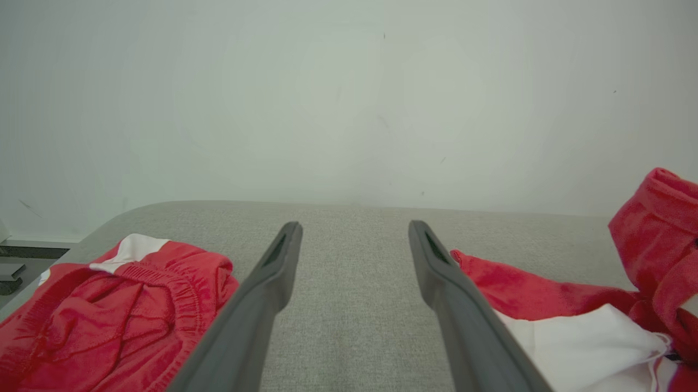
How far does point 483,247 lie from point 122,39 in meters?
0.718

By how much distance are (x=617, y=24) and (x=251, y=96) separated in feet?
2.549

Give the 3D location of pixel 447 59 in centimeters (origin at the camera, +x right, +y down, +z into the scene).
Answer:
(20.6, -26.4, 54.5)

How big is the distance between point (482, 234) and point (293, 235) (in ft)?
1.078

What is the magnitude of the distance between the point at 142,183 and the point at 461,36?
777 mm

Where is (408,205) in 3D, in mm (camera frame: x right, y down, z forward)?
(161, 45, 701)

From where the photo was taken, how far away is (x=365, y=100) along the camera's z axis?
573mm

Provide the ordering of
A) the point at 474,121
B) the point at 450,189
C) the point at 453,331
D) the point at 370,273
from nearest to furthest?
the point at 453,331, the point at 370,273, the point at 474,121, the point at 450,189

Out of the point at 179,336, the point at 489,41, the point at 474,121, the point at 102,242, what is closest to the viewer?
the point at 179,336

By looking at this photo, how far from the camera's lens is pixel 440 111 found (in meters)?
0.592

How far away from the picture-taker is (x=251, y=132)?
59.1 cm

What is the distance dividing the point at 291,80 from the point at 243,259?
0.399 metres

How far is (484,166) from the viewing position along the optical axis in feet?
2.162

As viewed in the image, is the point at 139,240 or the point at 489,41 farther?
the point at 489,41

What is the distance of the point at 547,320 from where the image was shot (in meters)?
0.197

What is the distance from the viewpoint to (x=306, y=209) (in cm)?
40.1

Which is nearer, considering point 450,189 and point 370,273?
point 370,273

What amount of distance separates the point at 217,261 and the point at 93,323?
89 millimetres

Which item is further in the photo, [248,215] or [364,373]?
[248,215]

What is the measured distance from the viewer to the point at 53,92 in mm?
532

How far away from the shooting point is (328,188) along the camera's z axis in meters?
0.664

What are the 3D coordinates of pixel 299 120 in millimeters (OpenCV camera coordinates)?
(-102, -147, 585)

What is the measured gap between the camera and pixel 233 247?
298mm
